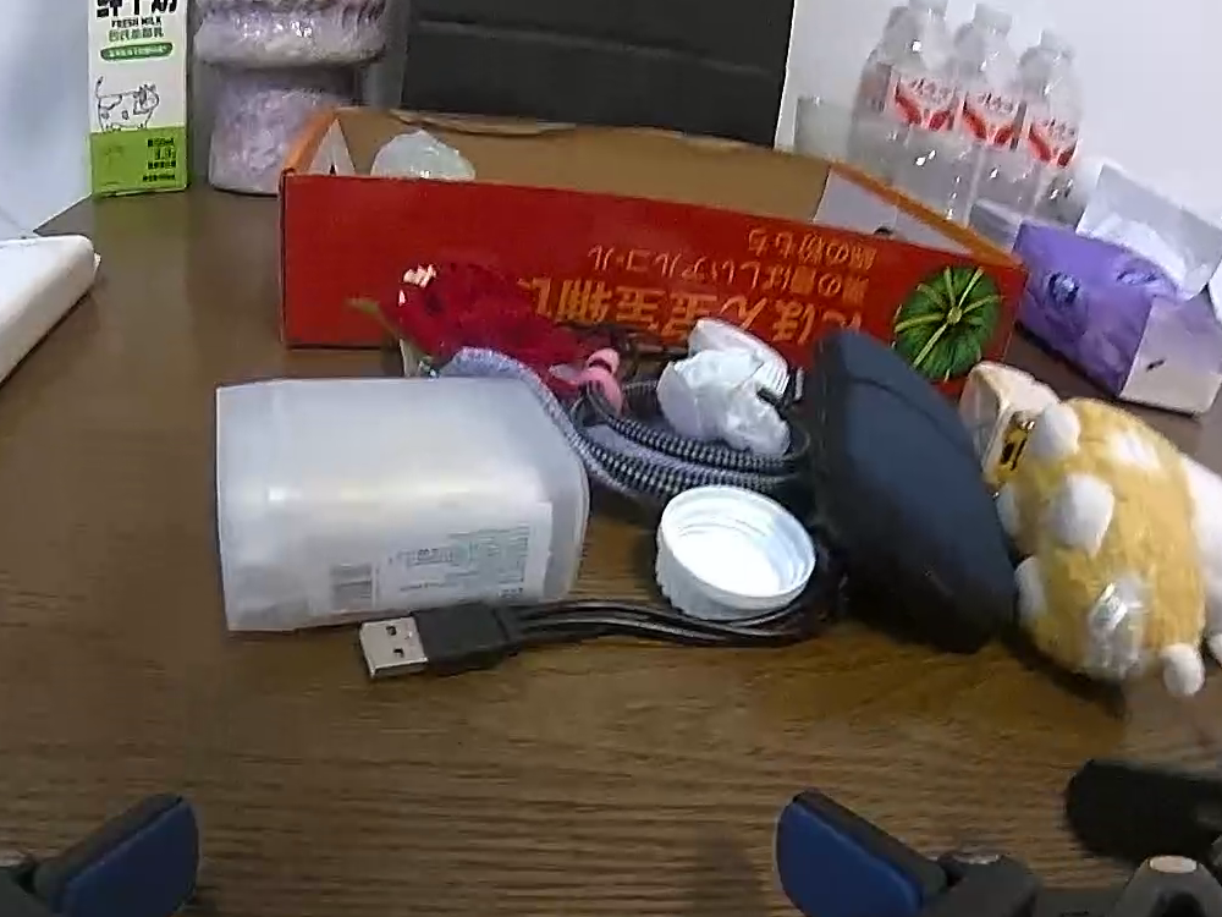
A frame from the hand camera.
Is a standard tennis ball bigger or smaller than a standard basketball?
A tennis ball is smaller than a basketball.
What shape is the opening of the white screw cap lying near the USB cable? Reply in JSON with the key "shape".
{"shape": "round"}
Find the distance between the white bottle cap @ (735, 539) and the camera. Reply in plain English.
That's 23 cm.
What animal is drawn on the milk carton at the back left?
A cow is drawn in outline on the carton.
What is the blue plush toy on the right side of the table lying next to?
The plush toy on the right is yellow and white, not blue, and it lies next to a dark, rounded object.
